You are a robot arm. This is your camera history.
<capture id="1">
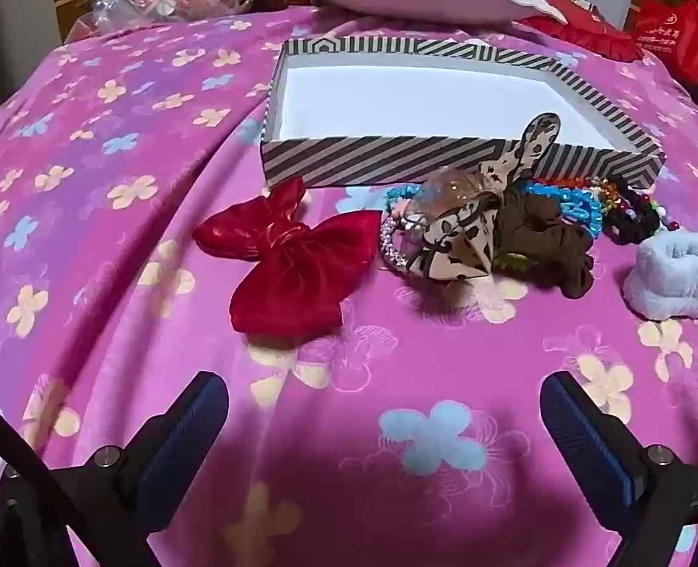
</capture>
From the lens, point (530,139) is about 19cm away.
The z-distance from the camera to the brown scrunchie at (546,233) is 17cm.
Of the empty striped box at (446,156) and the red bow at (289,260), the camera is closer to the red bow.
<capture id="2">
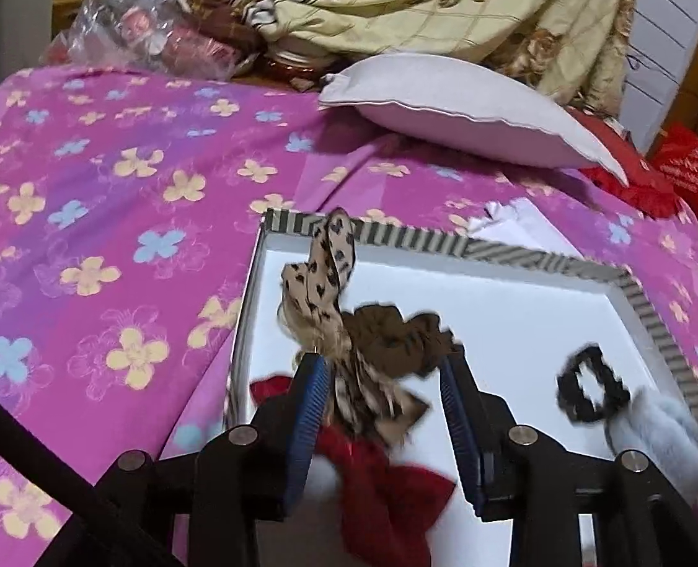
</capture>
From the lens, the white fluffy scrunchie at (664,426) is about 16cm away.
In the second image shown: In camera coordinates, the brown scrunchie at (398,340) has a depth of 20cm.
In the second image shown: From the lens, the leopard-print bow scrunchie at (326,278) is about 21cm away.
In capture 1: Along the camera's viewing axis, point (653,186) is 26cm out.
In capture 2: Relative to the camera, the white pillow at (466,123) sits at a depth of 38cm.
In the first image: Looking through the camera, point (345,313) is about 18cm away.
